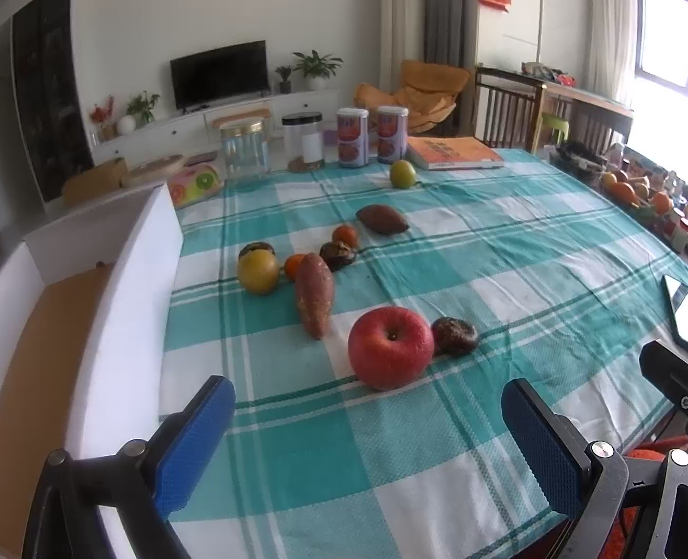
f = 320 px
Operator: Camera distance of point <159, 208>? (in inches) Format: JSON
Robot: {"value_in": 14.2}
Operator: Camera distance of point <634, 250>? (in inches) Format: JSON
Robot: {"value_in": 15.8}
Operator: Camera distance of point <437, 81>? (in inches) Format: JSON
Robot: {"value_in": 80.6}
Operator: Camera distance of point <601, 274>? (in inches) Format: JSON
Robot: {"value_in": 14.1}
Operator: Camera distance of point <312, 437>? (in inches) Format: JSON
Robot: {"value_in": 9.0}
